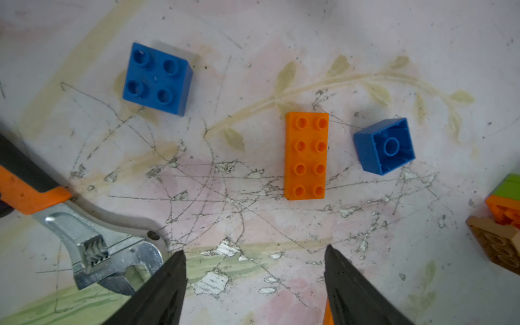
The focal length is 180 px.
Operator: move needed by the fingertips to reach the orange lego plate at pixel (307,125), gripper frame
Use metres.
Robot: 0.038 m to the right, 0.047 m up and 0.070 m forward from the fingertips.
Operator: Along the approach vector, what's the offset from the TCP to the blue square at pixel (159,73) in metres?
Robot: Close to 0.055 m.
Operator: left or right to line up w/ the blue square at pixel (159,73)?
Robot: left
